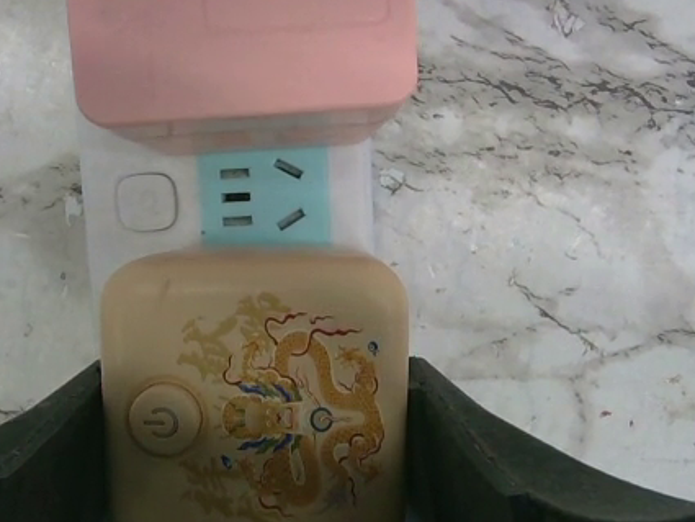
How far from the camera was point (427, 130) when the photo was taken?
0.200 metres

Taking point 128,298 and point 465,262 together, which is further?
point 465,262

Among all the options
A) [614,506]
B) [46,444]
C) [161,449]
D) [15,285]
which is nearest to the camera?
[614,506]

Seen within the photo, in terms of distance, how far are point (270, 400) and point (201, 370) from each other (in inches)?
0.52

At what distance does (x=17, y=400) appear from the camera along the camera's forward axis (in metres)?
0.204

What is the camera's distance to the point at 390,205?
202 mm

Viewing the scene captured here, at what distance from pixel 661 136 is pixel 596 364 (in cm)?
7.2

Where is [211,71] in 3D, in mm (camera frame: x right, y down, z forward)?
(-24, -33, 112)

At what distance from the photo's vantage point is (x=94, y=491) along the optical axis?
0.361 feet

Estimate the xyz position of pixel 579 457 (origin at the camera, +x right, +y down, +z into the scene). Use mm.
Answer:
(75, 64, 211)

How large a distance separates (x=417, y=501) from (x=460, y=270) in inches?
3.75

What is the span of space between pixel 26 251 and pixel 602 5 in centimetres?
19.3

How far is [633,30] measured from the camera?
0.655ft

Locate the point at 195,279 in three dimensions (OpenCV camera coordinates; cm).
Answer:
(-2.7, 0.3, 11.3)

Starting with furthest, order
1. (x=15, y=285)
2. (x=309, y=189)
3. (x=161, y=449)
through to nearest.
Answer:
(x=15, y=285)
(x=309, y=189)
(x=161, y=449)

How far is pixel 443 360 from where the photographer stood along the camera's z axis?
0.680 ft

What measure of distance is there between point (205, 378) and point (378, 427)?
0.105 ft

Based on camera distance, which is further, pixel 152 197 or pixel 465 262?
pixel 465 262

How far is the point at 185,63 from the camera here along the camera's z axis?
11.2cm

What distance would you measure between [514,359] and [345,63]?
0.418ft

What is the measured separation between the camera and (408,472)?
127 mm

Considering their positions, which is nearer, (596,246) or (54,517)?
(54,517)

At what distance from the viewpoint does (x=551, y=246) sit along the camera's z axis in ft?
0.672
